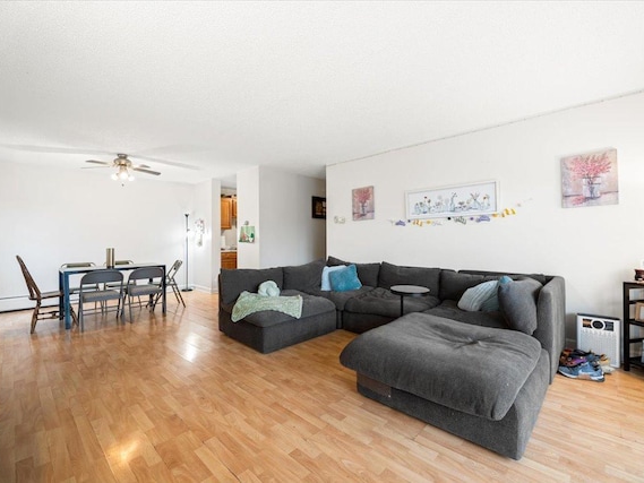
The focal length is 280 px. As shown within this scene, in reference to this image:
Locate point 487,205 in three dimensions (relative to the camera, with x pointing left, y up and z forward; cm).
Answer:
(-207, 45, 343)

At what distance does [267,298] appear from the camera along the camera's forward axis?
133 inches

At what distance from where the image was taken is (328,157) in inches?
191

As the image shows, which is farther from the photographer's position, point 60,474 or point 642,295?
point 642,295

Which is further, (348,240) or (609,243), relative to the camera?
(348,240)

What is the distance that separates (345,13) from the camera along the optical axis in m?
1.69

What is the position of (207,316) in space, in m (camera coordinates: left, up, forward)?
(1.77, -1.17, 4.55)

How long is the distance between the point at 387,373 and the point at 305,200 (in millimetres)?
4816

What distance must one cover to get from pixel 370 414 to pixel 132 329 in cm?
347

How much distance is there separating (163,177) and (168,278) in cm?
223

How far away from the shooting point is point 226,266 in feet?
23.8

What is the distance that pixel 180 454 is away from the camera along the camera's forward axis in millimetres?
1614

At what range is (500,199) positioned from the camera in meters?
3.33

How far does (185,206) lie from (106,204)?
1505mm

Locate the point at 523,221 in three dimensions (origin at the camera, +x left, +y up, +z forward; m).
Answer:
(-2.35, 0.24, 3.18)

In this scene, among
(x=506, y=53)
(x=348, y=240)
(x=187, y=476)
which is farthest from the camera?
(x=348, y=240)

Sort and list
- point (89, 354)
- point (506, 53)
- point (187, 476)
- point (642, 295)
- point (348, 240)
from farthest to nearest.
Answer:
point (348, 240)
point (89, 354)
point (642, 295)
point (506, 53)
point (187, 476)

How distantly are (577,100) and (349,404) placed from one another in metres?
3.52

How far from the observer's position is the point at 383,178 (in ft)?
14.9

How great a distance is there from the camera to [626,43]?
6.17 ft

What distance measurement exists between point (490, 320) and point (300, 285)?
8.29 feet

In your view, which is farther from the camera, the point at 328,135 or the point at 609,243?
the point at 328,135

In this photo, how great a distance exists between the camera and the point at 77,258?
18.9 ft
